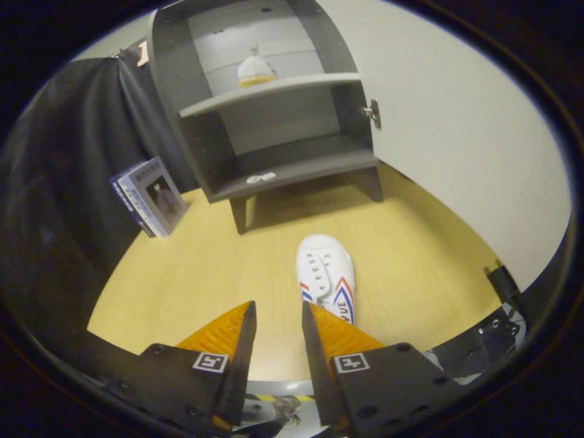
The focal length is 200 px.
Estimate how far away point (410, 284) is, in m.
0.25
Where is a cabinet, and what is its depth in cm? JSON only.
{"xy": [269, 109], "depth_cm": 50.3}
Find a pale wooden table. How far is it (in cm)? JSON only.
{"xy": [183, 286], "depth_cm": 37.3}
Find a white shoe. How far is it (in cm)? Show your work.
Position in the image: (325, 275)
Opposite edges: (297, 279), (354, 279)
Apparent size = 354 - 297 = 57 px
Physical size ~ 7.6 cm
Distance from the camera = focal length * physical size / apparent size = 200 * 7.6 / 57 = 26.7 cm
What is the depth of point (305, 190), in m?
0.55
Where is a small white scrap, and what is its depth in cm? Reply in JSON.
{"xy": [261, 178], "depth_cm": 39.0}
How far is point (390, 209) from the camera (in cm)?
40.0
